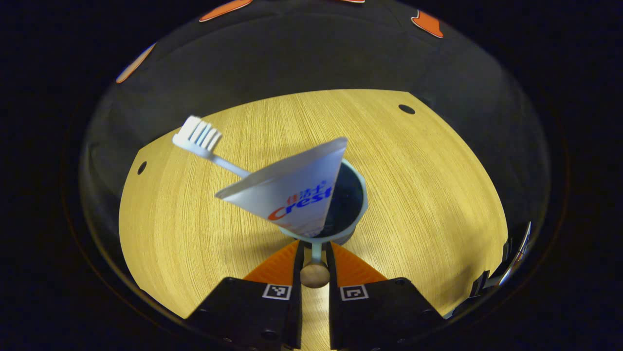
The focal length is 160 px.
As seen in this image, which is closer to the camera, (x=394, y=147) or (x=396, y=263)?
(x=396, y=263)

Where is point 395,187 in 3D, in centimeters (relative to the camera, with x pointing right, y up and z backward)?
(14.5, -1.9, -23.8)

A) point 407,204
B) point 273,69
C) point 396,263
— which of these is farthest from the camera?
point 273,69

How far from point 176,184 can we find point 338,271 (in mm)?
375

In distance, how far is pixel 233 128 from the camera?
34.0 cm

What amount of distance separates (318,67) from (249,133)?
275mm

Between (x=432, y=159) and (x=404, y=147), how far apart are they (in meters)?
0.079

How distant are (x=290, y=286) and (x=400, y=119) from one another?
0.434 metres

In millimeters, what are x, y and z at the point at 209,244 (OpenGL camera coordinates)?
(-167, -124, -195)

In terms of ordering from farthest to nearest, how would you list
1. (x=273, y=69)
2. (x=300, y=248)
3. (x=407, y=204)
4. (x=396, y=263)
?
(x=273, y=69) → (x=407, y=204) → (x=396, y=263) → (x=300, y=248)

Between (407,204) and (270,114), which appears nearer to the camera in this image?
(407,204)

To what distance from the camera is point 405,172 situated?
251 mm

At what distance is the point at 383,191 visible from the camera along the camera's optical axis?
0.236 m

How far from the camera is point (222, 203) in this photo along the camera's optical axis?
237mm

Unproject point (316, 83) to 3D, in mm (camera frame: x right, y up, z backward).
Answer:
(16, 315, -379)

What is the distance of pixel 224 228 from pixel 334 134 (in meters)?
0.286

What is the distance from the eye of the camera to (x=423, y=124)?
33.1 centimetres

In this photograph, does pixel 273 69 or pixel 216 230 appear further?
pixel 273 69

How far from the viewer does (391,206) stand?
22.3 cm

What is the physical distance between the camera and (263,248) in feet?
0.649

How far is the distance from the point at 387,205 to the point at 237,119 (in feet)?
1.368

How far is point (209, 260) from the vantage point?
180 millimetres

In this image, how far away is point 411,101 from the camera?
0.399 m
